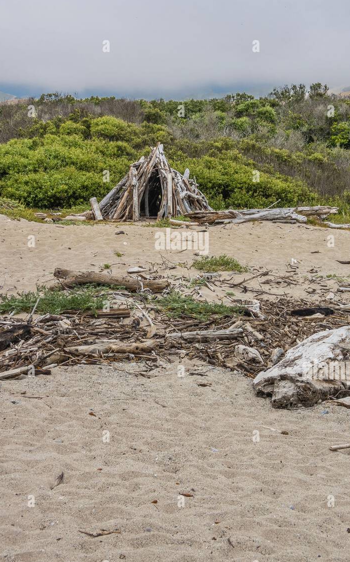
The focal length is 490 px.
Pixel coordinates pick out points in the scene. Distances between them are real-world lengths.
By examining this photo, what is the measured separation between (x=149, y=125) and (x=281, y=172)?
28.9 feet

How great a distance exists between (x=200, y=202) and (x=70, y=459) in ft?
46.2

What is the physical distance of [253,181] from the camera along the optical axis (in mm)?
17836

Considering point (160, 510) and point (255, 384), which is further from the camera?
point (255, 384)

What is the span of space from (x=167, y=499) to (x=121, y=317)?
3.65m

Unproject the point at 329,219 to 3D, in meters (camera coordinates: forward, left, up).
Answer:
(16.60, -5.27, 2.11)

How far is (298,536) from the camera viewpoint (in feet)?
9.00

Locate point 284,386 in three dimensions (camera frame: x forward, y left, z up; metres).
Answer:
(4.63, -1.03, -0.99)

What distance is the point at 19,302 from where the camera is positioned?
22.1 ft

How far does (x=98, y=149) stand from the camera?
806 inches

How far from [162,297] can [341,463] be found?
429cm

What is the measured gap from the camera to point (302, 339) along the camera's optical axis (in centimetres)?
597

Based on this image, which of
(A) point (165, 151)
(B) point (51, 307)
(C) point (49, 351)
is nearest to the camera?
(C) point (49, 351)

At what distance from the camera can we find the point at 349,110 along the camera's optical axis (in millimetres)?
32205

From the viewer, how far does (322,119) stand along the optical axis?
104 feet

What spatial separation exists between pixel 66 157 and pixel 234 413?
16.4 m

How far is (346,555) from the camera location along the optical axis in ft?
8.49

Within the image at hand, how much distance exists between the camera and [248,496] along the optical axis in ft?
10.4

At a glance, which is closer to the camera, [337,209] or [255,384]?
[255,384]

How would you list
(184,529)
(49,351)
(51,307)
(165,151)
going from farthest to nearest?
1. (165,151)
2. (51,307)
3. (49,351)
4. (184,529)

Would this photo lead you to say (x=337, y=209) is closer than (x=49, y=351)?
No

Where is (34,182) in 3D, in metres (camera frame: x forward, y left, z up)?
(17.61, 5.05, 3.54)

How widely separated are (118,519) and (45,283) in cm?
589
